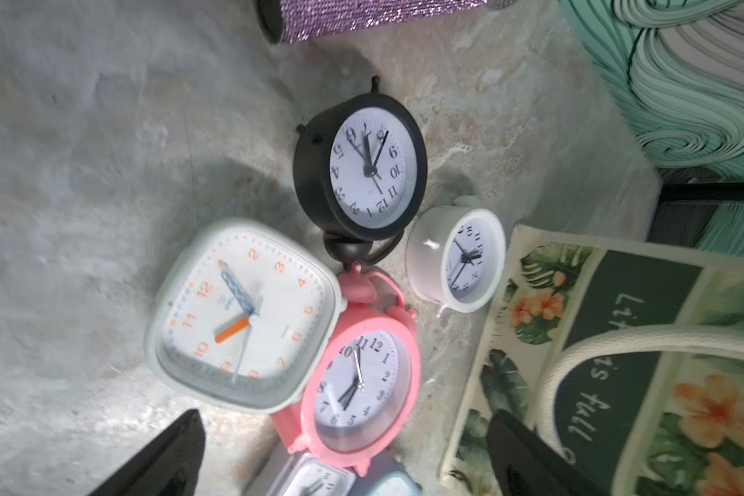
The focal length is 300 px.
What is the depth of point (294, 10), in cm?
16.5
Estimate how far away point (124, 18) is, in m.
0.151
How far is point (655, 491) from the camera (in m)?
0.191
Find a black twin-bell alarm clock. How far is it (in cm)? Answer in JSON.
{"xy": [361, 155], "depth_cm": 19.5}
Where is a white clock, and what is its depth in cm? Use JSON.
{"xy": [455, 241], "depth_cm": 25.4}
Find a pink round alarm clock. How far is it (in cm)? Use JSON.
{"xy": [349, 415], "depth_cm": 22.5}
